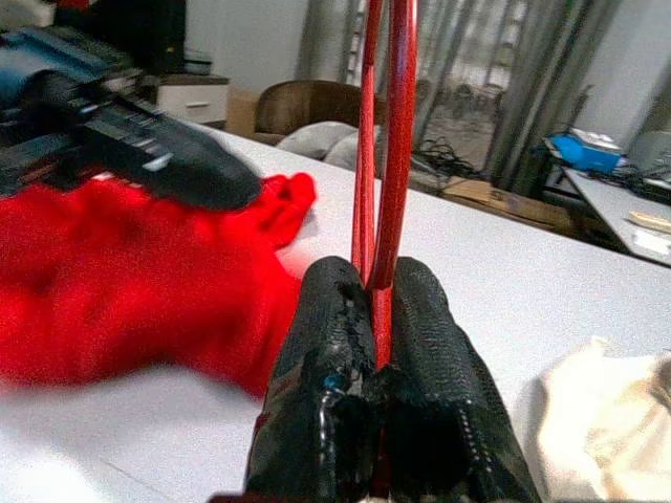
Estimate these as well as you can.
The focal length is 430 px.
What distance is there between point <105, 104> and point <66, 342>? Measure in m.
0.147 m
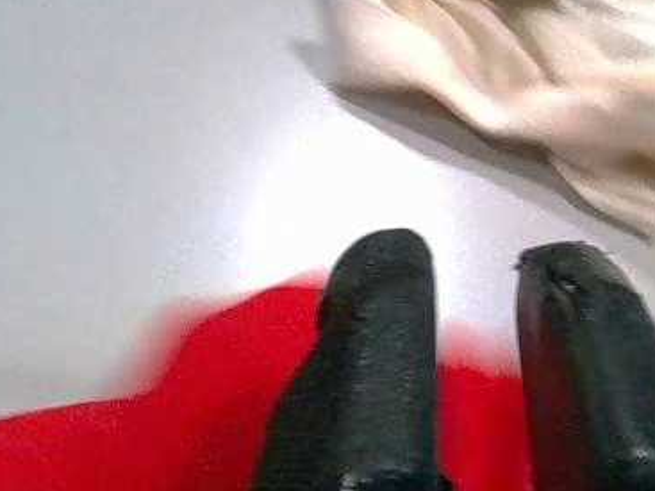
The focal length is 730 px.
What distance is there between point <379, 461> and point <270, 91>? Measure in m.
0.339 m
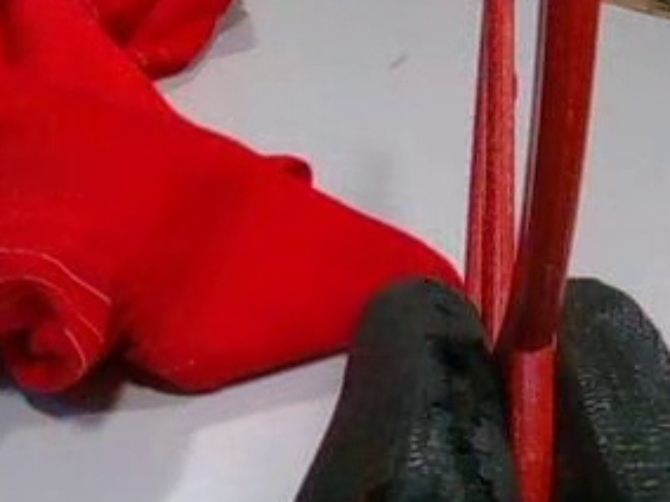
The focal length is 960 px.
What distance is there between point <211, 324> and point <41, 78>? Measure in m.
0.093 m
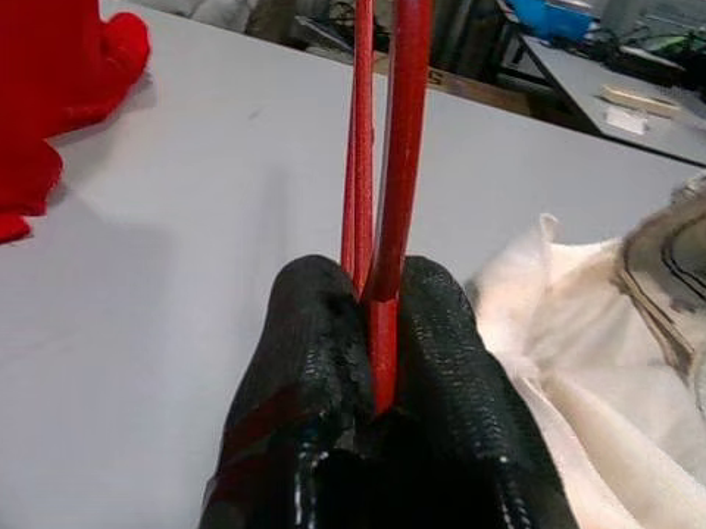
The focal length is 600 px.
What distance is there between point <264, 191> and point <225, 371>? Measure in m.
0.163 m
